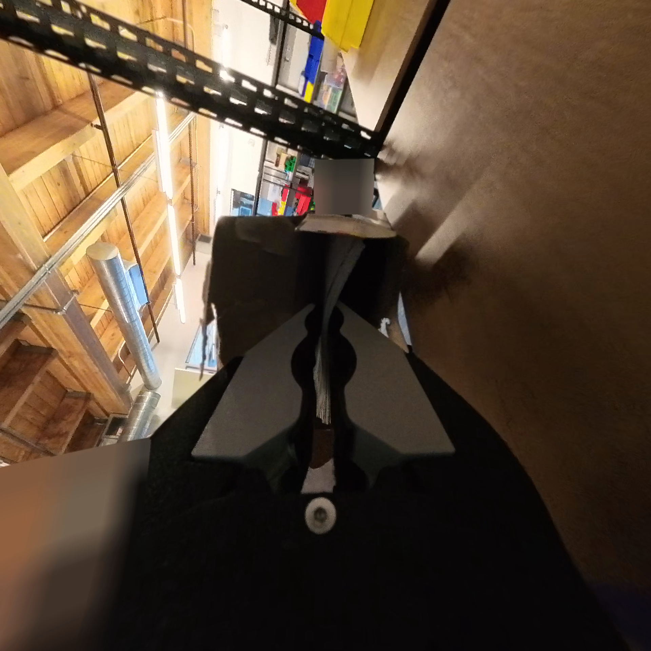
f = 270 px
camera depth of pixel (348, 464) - 188 mm
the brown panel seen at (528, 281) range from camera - 132 mm
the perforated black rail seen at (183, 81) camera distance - 319 mm
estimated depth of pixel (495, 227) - 157 mm
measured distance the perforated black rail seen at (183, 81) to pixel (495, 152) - 357 mm
